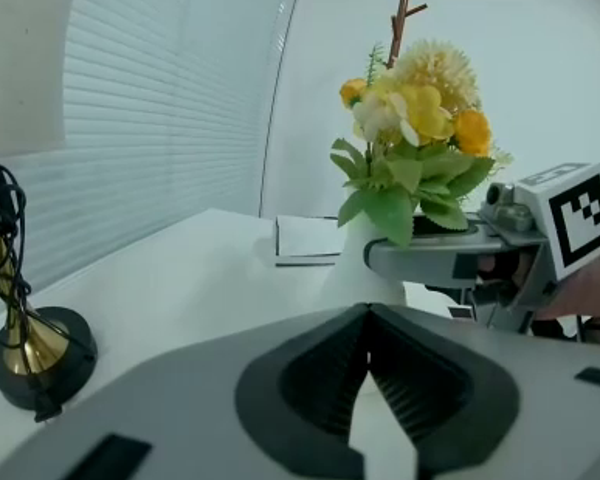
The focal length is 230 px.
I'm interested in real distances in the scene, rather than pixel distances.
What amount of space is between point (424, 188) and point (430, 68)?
0.263 feet

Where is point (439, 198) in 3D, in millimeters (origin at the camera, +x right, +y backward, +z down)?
(90, -133, -24)

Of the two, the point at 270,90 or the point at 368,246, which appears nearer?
the point at 368,246

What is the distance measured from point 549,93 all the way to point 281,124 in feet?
5.483

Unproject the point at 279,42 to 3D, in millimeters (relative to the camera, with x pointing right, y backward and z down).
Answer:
(-141, -823, -849)

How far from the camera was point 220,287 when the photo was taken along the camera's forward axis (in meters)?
0.418

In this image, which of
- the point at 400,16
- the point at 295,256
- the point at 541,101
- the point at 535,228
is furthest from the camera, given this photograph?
the point at 541,101

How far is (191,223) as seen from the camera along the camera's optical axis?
628 millimetres

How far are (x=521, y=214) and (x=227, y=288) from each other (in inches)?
16.51

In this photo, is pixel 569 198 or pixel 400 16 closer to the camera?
pixel 569 198

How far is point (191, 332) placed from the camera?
1.060 feet

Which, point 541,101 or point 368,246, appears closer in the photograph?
point 368,246

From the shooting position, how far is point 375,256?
0.171m

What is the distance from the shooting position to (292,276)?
1.526ft

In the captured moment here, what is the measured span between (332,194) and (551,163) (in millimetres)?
1425

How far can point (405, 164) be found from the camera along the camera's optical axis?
0.112 meters

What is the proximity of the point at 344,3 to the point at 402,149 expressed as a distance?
1.470m

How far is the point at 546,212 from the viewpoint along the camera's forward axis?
105 mm

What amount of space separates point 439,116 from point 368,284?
0.445 feet

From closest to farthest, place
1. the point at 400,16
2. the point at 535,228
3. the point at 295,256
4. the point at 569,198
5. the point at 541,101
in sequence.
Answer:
the point at 569,198
the point at 535,228
the point at 295,256
the point at 400,16
the point at 541,101

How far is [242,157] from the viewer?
35.14 inches

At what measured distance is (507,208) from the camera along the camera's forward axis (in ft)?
0.466

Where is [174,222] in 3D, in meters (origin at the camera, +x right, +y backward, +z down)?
(-0.331, -0.618, -0.036)
